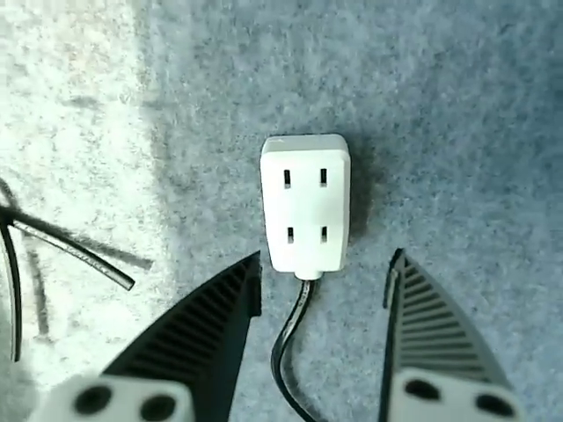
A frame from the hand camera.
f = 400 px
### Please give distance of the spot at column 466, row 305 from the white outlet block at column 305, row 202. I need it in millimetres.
96

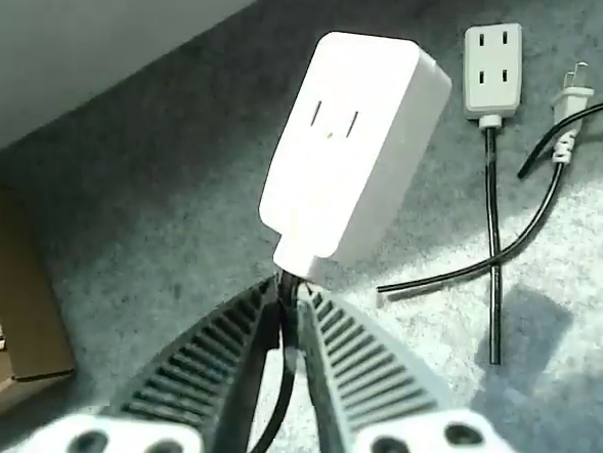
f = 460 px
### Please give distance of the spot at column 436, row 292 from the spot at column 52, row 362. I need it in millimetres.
243

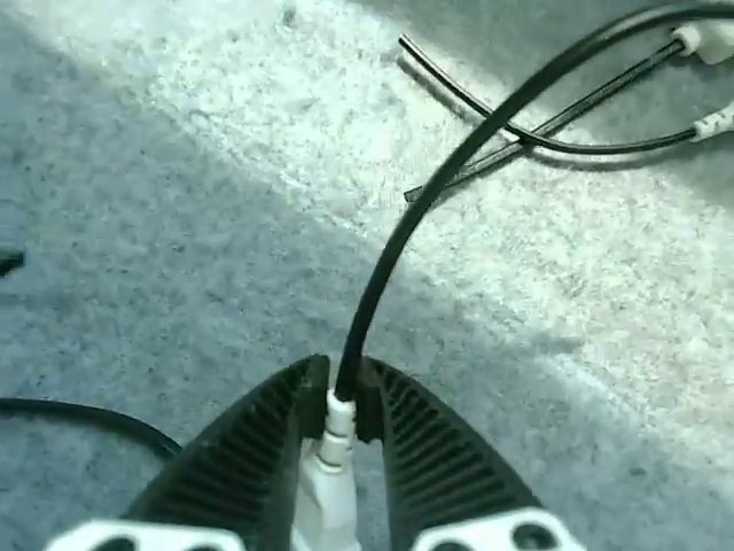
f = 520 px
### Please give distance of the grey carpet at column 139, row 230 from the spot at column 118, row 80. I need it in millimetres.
65

